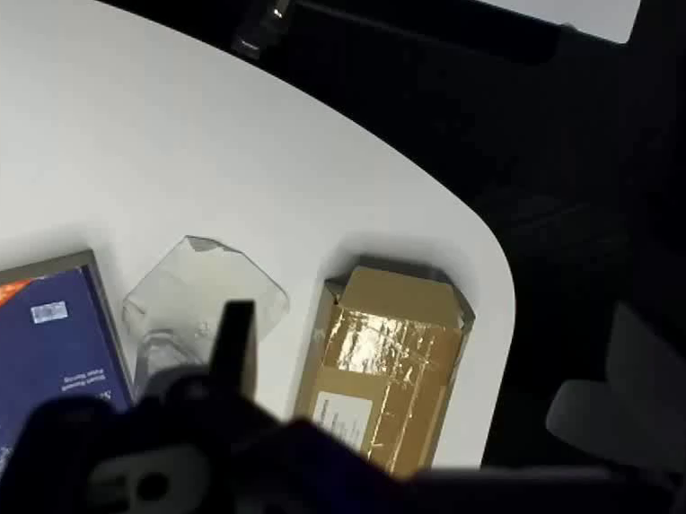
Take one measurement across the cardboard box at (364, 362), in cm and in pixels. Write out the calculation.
Actual span ≈ 14.0 cm
Edge pixels: (309, 347), (451, 388)
Span in the image = √((451 - 309)² + (388 - 347)²) = 148 px
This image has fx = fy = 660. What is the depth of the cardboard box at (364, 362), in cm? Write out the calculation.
Depth = focal length × actual span / span in the image = 660 × 14.0 / 148 = 62.4 cm
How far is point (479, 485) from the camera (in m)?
0.094
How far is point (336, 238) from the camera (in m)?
0.622
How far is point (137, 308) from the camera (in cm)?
59.3
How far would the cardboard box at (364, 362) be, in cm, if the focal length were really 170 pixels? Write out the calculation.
Depth = focal length × actual span / span in the image = 170 × 14.0 / 148 = 16.1 cm
